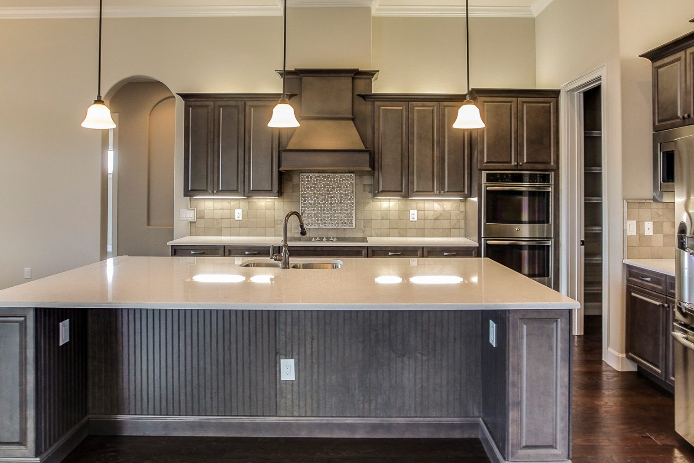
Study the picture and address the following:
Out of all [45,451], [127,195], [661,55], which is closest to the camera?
[45,451]

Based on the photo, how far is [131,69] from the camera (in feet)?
17.6

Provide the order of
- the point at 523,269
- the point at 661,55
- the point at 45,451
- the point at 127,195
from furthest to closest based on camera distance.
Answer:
the point at 127,195, the point at 523,269, the point at 661,55, the point at 45,451

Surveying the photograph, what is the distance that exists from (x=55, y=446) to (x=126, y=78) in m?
4.21

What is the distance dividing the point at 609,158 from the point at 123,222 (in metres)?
5.90

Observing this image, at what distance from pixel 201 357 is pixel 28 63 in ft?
15.0

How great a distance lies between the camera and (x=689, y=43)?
129 inches

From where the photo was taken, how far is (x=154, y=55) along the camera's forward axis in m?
5.37

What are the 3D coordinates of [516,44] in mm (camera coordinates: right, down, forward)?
(1879, -2080, 5521)

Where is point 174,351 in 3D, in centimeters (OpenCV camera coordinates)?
(-94, 64, 272)

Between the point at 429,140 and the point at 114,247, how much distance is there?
452cm

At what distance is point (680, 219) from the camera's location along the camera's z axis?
2671 mm

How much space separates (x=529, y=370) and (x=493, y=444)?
1.60ft

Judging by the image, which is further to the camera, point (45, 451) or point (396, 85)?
point (396, 85)

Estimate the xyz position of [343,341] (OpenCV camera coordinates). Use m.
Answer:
(-0.02, 0.59, 2.73)

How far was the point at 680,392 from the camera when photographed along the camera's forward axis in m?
2.75

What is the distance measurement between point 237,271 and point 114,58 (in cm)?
378

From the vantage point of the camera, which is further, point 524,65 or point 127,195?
point 127,195

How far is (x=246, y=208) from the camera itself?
5438mm

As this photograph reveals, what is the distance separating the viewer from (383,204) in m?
5.48

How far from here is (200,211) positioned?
544cm

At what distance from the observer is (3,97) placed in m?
5.38
